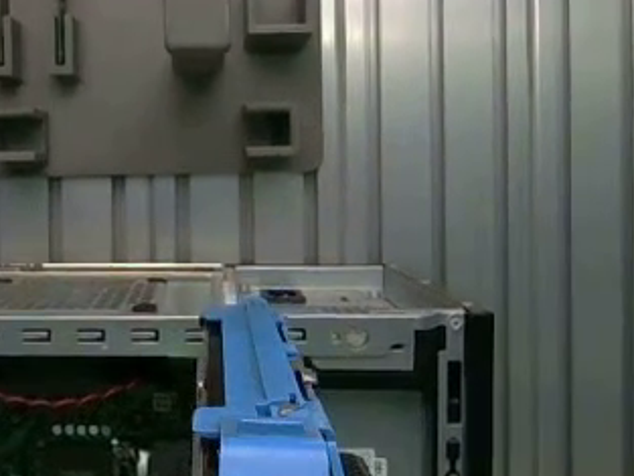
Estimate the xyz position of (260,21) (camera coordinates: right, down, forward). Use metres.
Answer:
(-0.034, -0.130, 0.473)

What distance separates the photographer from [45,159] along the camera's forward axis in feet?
1.517

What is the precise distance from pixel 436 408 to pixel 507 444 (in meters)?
0.202

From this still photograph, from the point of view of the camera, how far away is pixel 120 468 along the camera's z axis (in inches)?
18.99

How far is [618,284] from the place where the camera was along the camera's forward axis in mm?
529

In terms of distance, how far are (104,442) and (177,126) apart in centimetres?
19.6

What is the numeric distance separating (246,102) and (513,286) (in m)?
0.205

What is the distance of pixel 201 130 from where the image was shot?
0.480 metres

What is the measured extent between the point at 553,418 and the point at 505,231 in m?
0.121

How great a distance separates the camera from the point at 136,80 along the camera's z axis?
47.0cm

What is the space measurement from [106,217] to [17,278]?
0.084 m

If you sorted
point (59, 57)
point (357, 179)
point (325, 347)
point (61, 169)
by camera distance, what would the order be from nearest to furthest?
point (325, 347), point (59, 57), point (61, 169), point (357, 179)

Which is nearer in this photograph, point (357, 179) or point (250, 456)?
point (250, 456)

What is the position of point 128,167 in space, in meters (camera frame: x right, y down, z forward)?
(-0.114, -0.043, 0.475)

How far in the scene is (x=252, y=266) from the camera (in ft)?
1.586

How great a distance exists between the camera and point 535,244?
520 millimetres

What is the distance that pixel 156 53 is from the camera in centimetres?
47.0

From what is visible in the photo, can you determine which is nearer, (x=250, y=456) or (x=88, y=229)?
(x=250, y=456)

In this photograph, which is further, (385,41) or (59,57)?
(385,41)

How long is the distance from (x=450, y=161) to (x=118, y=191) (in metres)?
0.206

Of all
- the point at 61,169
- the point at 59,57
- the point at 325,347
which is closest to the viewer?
the point at 325,347

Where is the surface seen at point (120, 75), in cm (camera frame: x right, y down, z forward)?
(-11.8, -9.8, 46.8)

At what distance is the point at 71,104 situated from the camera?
0.466 meters
